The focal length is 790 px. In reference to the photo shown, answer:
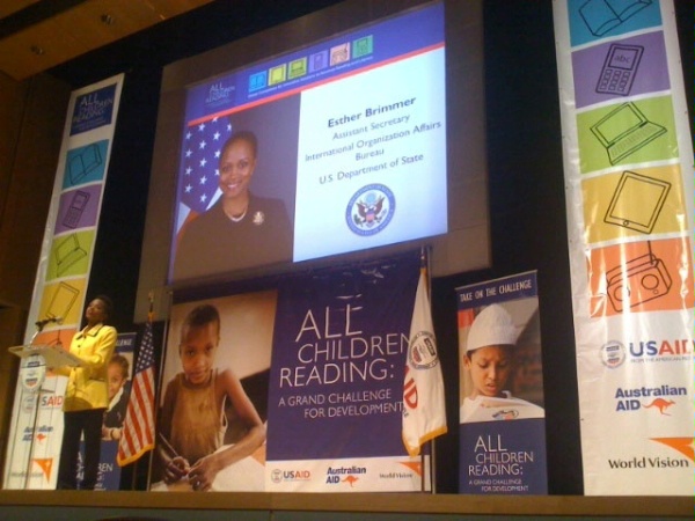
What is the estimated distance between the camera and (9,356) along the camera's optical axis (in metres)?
5.37

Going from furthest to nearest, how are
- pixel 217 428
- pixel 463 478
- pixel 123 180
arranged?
pixel 123 180 > pixel 217 428 > pixel 463 478

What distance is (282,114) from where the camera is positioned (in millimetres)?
4785

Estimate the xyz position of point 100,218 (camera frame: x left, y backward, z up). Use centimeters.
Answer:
(174, -555, 30)

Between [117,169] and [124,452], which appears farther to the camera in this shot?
[117,169]

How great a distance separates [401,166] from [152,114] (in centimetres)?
233

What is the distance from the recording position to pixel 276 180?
4625mm

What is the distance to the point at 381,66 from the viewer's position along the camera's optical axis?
447cm

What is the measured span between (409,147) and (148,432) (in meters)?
2.19

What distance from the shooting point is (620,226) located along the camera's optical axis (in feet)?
11.6

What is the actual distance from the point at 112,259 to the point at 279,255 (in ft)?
5.13

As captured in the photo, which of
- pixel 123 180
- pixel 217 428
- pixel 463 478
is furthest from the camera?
pixel 123 180

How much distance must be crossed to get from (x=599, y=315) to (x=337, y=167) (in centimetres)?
169

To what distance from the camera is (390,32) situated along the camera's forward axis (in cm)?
453

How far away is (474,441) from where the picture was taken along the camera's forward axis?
3.59 m

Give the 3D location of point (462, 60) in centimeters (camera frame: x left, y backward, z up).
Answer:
(-61, -420, 107)

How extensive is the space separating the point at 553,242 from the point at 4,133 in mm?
4053

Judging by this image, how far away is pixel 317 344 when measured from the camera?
4.23 metres

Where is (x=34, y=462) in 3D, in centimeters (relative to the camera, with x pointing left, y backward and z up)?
(197, -495, -127)

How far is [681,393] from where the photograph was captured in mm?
3154

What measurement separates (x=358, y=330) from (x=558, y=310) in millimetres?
1035

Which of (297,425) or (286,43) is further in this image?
(286,43)

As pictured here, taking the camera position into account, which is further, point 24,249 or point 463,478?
point 24,249
